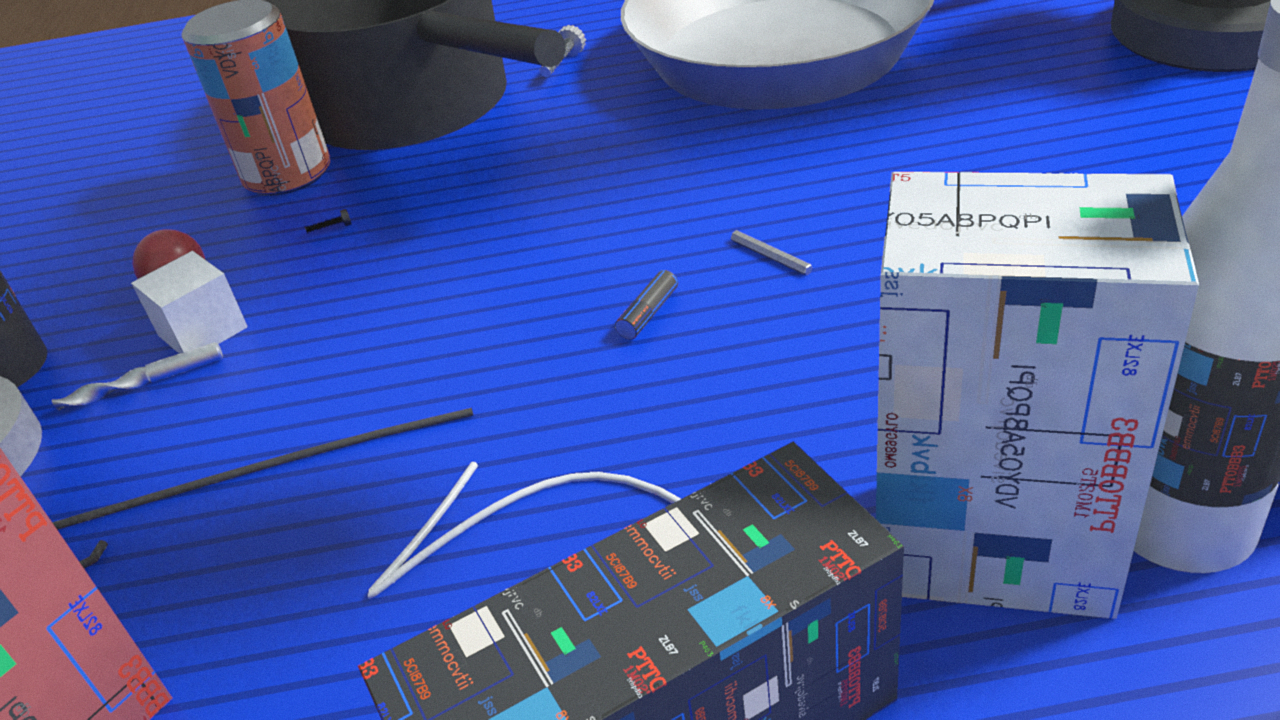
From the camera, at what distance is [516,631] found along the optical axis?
364 mm

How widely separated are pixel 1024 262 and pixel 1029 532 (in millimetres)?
121

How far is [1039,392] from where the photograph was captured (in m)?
0.38

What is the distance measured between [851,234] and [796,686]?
0.35 m

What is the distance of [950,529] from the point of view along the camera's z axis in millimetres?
434

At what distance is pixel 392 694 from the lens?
351 millimetres

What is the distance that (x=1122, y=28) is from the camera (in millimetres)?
807

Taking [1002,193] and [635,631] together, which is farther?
[1002,193]

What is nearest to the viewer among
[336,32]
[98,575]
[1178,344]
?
[1178,344]

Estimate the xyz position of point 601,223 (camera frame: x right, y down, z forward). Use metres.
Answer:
(-0.025, -0.088, 0.719)

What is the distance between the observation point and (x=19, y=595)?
0.40 m

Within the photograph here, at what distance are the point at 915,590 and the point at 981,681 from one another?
0.05 metres

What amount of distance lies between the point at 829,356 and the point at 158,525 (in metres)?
0.35

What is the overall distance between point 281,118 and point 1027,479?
569mm

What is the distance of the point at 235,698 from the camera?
1.542 ft

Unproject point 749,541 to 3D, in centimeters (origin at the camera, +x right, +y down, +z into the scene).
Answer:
(3.8, 6.2, 38.1)

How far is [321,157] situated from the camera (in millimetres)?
805

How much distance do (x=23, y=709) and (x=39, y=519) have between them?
0.08 meters

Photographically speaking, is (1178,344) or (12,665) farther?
(12,665)

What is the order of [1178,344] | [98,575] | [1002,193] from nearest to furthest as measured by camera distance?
[1178,344] < [1002,193] < [98,575]

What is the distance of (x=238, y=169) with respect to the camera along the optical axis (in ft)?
2.60

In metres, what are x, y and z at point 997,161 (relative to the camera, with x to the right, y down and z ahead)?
(0.231, -0.128, 0.718)

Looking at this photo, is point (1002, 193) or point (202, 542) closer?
point (1002, 193)
